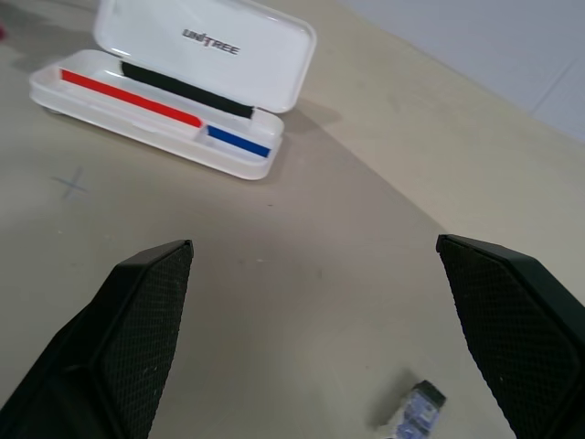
The extra depth of the spot at pixel [150, 98] over the spot at pixel [158, 345] is 213 mm.
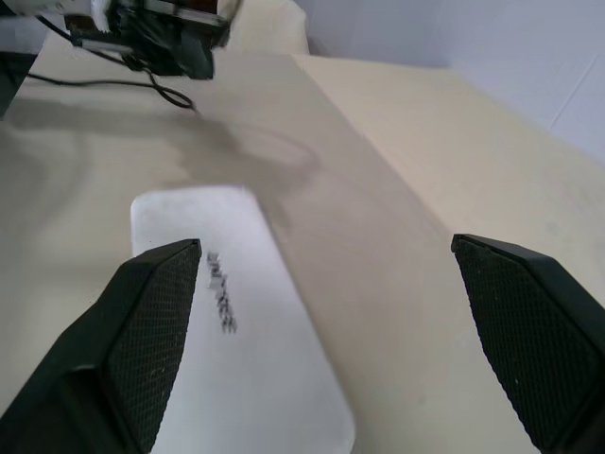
The extra depth of the spot at pixel [63, 204] over the spot at pixel [181, 312] is 206 mm.
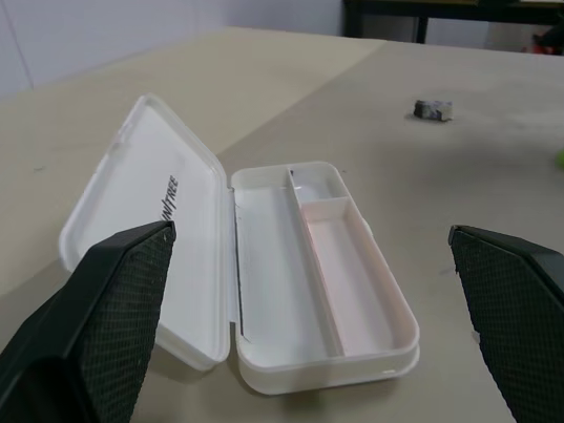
The extra depth of the spot at pixel [7, 22] over the spot at pixel [541, 314] is 544 mm.
